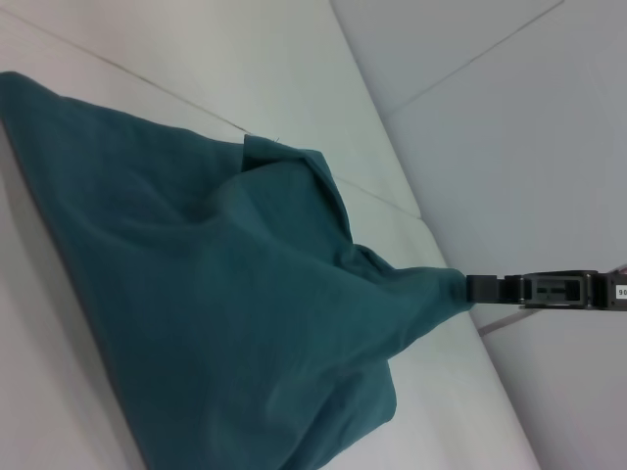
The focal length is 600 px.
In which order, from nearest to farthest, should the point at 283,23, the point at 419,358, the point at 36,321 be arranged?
1. the point at 36,321
2. the point at 419,358
3. the point at 283,23

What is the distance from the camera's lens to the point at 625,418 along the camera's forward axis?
2.452ft

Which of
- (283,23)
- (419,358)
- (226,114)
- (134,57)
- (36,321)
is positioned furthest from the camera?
(283,23)

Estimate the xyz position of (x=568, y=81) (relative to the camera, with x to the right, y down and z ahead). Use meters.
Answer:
(0.352, -0.212, 0.812)

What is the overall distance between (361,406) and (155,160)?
9.31 inches

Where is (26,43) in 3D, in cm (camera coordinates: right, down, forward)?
(-16.2, -11.3, 34.9)

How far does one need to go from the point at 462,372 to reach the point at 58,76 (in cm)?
55.1

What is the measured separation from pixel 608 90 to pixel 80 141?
69.2 cm

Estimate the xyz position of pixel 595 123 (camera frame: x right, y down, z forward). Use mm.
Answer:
(376, -150, 788)

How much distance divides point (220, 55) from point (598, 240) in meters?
0.532

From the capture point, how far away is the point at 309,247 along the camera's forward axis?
19.36 inches

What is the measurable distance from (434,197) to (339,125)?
0.223m

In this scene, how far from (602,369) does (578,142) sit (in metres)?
0.296

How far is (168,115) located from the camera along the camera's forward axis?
1.440ft

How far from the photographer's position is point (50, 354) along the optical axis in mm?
262

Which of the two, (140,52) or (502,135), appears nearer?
(140,52)

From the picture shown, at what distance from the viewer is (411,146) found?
3.115ft

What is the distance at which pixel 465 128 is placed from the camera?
0.896 m

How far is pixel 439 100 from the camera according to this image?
0.927 meters

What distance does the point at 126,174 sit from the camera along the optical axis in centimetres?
36.5

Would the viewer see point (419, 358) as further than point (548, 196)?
No

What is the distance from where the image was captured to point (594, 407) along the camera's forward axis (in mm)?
768

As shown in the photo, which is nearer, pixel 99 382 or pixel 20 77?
pixel 99 382
